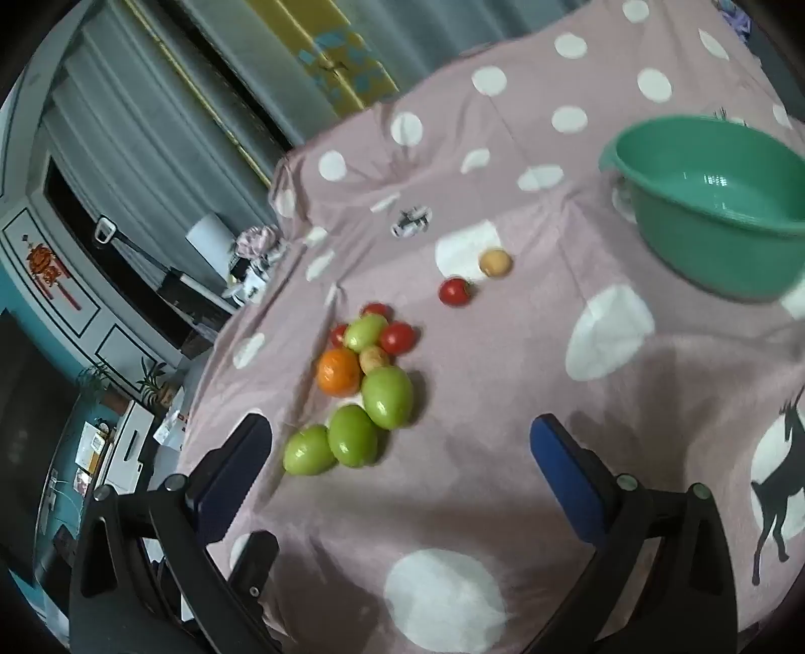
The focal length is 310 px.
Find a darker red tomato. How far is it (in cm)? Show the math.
Location: (398, 339)
Opposite edges: (382, 331), (413, 346)
Apparent size = √((413 − 382)² + (346 − 331)²) = 34 px
Physical size ≈ 2.9 cm
Depth = focal length × physical size / apparent size = 310 × 2.9 / 34 = 26.4 cm
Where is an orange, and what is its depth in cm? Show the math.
Location: (339, 369)
Opposite edges: (338, 347), (338, 396)
Apparent size = 396 − 347 = 49 px
Physical size ≈ 4.1 cm
Depth = focal length × physical size / apparent size = 310 × 4.1 / 49 = 25.9 cm
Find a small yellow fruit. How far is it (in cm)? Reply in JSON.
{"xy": [373, 357], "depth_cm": 25.6}
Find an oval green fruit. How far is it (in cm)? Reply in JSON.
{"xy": [308, 455], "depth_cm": 21.0}
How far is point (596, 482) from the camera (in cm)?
6.2
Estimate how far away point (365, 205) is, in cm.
62.2
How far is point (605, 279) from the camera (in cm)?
16.7
